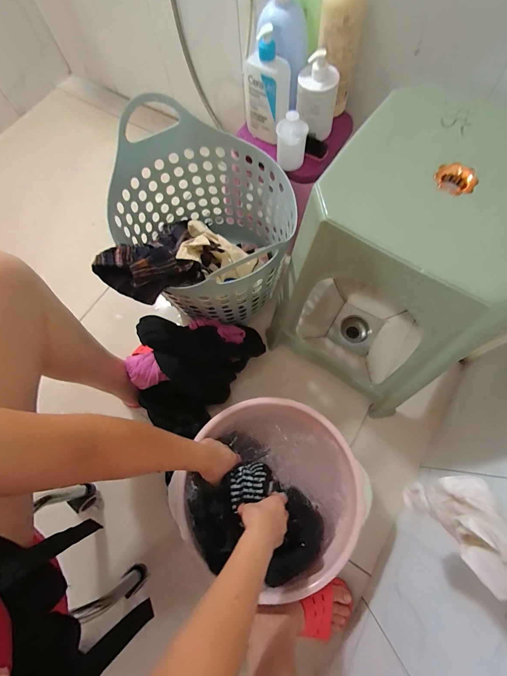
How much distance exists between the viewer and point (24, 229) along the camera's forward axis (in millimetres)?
1196

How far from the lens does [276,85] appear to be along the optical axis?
0.618m

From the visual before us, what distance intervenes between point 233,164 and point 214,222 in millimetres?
204

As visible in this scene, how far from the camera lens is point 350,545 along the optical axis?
551mm

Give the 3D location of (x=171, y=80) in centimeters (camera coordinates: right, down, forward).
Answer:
(-33.6, -105.6, 130.2)

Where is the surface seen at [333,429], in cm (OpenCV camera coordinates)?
(16.9, 19.7, 62.6)

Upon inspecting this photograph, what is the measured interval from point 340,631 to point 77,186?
1.585 m

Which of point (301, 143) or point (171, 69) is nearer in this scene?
point (301, 143)

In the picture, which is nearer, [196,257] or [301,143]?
[196,257]

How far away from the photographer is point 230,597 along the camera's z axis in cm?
35.4

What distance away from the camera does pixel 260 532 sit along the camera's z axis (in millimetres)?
447

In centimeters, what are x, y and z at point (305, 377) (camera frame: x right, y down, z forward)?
(13.8, 10.9, 80.2)

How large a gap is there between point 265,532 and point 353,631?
1.291ft

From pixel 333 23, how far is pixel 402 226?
1.339 ft

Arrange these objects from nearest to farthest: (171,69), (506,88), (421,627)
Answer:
(421,627), (506,88), (171,69)

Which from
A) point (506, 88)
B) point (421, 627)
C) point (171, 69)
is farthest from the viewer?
point (171, 69)

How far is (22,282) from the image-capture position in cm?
39.5

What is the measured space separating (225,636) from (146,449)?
224 mm

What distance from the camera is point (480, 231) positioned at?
53.3cm

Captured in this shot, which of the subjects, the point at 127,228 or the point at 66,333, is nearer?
the point at 66,333

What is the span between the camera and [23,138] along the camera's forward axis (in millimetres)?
1183

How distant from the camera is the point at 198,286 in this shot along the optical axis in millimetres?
526

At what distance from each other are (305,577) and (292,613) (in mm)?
63
